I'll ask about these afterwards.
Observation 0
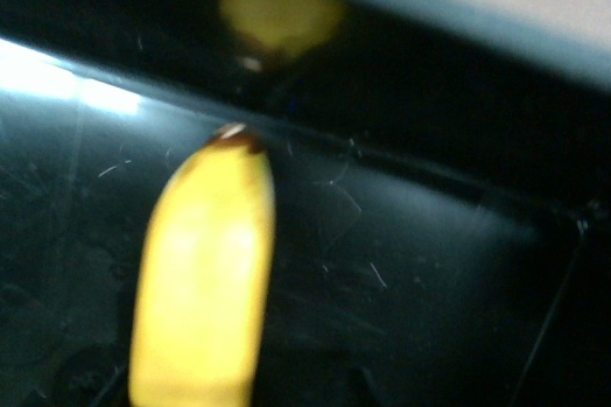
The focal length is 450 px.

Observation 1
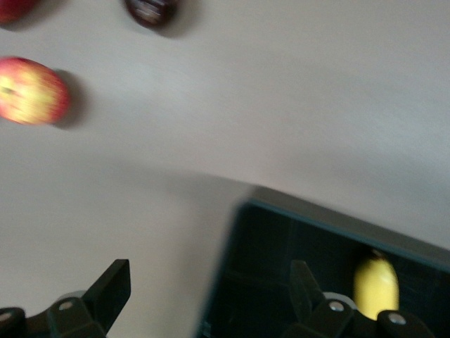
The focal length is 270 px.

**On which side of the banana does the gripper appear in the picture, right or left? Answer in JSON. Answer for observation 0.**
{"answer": "right"}

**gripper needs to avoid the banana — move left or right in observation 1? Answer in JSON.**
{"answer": "left"}

